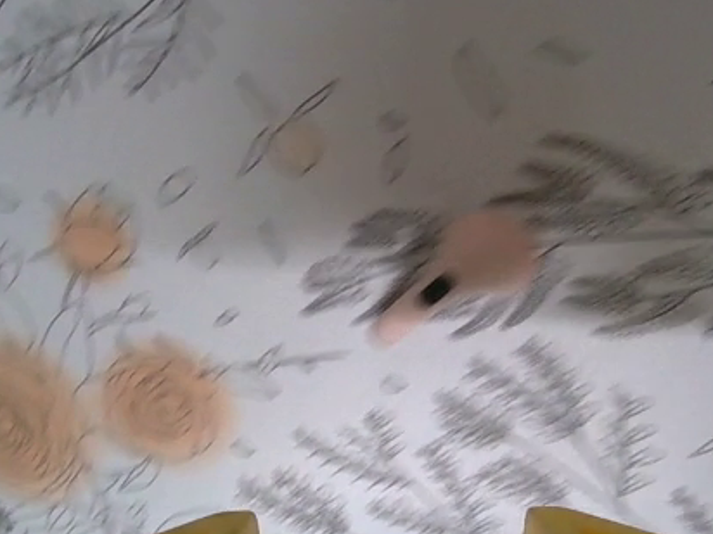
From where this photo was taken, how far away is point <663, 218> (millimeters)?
Depth: 111 mm.
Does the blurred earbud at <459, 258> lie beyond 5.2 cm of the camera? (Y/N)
Y.
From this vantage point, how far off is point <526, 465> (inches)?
It's roughly 5.1 in from the lens.
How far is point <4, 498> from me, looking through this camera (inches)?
Looks like 6.6 in.
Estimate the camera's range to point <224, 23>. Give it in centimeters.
Estimated at 12.2 cm.
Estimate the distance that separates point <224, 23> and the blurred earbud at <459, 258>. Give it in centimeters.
Straight line: 5.9 cm.
